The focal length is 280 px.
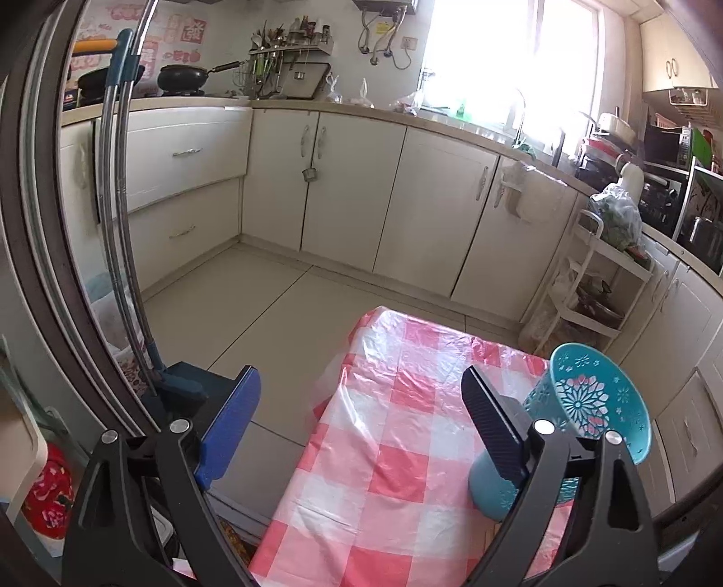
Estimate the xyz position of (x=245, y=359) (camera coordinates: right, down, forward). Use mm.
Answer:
(-366, 213, 821)

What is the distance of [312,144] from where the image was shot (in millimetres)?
1036

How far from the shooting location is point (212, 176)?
3.201 feet

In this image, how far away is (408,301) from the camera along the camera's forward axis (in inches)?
49.66

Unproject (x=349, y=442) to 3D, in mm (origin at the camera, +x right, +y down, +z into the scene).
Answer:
(-9, 147, 246)

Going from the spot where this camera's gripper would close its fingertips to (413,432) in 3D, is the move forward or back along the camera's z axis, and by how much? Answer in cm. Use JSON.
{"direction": "forward", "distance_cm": 13.8}

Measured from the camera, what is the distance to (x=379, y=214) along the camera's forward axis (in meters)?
1.118

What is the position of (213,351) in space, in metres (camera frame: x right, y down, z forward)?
(-0.478, 0.193, 0.811)

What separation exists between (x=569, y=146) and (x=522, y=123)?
34.0 centimetres

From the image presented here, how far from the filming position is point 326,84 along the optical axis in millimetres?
1222

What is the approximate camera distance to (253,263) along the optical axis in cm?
127.9

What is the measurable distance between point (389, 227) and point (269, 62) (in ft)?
4.261

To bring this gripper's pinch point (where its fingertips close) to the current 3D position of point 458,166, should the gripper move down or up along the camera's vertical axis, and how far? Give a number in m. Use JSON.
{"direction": "up", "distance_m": 0.513}

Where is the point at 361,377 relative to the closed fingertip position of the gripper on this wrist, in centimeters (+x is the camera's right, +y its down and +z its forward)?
(0.3, 6.5, 18.9)

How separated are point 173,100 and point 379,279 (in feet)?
3.756

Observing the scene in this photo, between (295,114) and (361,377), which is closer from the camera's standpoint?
(361,377)

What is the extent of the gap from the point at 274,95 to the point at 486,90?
3.924 feet

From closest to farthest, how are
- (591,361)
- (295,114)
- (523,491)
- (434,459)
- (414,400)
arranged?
(523,491) < (591,361) < (434,459) < (414,400) < (295,114)

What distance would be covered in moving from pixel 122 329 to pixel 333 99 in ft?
3.874

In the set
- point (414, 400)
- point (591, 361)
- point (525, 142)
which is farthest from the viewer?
point (525, 142)

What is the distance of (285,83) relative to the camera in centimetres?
123.4

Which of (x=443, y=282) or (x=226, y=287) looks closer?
(x=226, y=287)

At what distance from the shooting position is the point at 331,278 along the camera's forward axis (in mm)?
1300

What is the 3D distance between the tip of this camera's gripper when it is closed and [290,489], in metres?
0.160

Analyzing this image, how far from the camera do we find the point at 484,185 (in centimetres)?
92.6

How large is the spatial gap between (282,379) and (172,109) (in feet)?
3.186

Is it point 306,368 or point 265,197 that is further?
point 265,197
